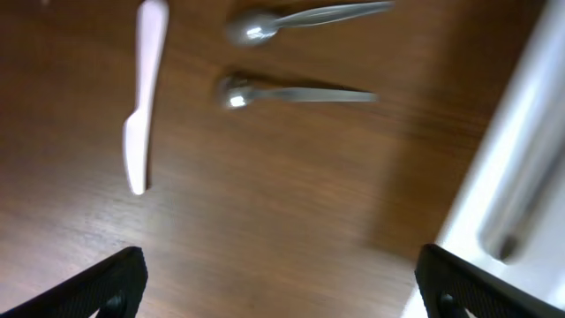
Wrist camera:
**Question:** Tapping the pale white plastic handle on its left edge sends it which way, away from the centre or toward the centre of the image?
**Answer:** Toward the centre

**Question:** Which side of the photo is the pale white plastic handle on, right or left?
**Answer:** Left

